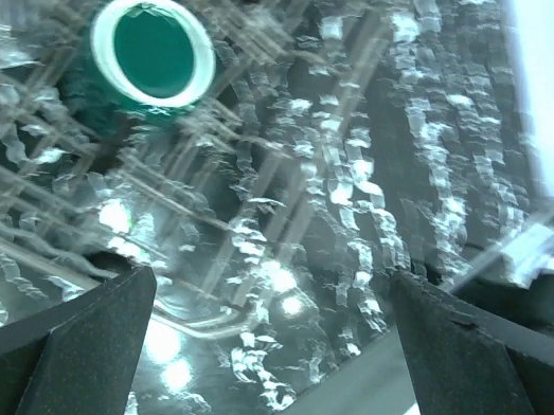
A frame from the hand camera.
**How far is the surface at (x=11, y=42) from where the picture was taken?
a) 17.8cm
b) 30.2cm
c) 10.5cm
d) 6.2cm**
b) 30.2cm

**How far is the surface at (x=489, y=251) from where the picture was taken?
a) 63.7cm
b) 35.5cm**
a) 63.7cm

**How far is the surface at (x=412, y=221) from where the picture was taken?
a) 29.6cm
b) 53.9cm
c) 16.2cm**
b) 53.9cm

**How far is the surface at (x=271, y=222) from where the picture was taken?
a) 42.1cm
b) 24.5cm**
a) 42.1cm

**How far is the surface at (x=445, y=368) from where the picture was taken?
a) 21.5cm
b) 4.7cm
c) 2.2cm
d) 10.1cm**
d) 10.1cm

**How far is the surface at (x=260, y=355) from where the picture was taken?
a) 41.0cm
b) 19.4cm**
a) 41.0cm

